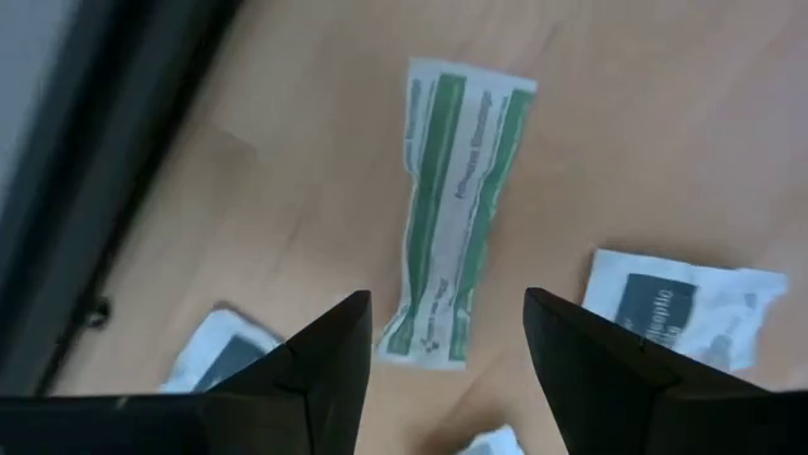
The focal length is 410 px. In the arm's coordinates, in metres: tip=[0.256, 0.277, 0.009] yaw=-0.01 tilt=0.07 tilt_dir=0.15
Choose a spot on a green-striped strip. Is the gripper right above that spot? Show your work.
Green-striped strip: pixel (457, 207)
Where the gripper would land: (440, 286)
Offset right in the image ≈ 0.004 m
Offset up in the image ≈ 0.024 m
Image right, in the arm's axes = (cos(yaw), sin(yaw)) = (cos(-0.01), sin(-0.01)) = (1.000, -0.010)
Image up, in the arm's axes = (-sin(yaw), cos(yaw)) = (0.010, 1.000)
Move = offset right × image right + offset up × image up = 0.004 × (1.000, -0.010) + 0.024 × (0.010, 1.000) = (0.004, 0.024) m
New position = tip + move = (0.256, 0.277) + (0.004, 0.024) = (0.260, 0.301) m
Distance to move = √(0.004² + 0.024²) = 0.024 m
Lined up (within 0.02 m)? 0.024 ≥ 0.02, so no
